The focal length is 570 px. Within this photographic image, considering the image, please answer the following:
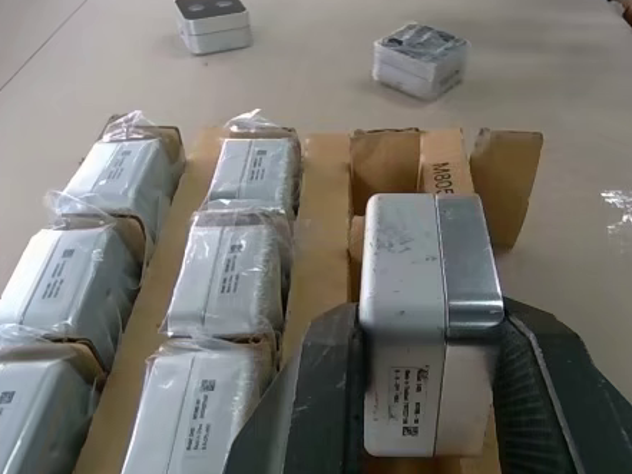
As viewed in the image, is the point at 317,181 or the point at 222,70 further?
the point at 222,70

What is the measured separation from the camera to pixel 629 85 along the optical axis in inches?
12.21

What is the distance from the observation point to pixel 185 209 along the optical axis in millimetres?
191

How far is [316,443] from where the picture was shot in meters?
0.062

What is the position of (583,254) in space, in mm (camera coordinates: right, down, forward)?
(105, 7, 211)

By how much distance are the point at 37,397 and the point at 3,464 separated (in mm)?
16

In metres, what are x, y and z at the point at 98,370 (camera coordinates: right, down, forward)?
(-0.053, 0.033, 0.139)

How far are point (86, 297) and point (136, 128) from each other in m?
0.083

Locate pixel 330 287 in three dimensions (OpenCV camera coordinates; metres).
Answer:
(0.004, 0.013, 0.149)

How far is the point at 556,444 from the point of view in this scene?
0.195 ft

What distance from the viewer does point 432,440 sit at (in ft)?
0.328

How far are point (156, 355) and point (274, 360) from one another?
0.027m

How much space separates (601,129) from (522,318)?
0.769 feet

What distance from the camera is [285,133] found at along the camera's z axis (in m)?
0.201

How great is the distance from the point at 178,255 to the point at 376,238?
0.287 ft

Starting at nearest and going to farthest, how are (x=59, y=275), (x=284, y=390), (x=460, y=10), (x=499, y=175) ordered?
1. (x=284, y=390)
2. (x=59, y=275)
3. (x=499, y=175)
4. (x=460, y=10)

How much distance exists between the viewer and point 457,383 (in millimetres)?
90

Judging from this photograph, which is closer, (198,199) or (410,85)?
(198,199)

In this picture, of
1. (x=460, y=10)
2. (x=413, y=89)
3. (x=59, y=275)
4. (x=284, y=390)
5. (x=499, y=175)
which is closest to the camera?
(x=284, y=390)

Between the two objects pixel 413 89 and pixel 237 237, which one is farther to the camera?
pixel 413 89

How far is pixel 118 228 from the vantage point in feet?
0.554

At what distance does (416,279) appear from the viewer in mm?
91

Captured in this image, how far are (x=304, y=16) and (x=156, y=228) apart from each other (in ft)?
0.835
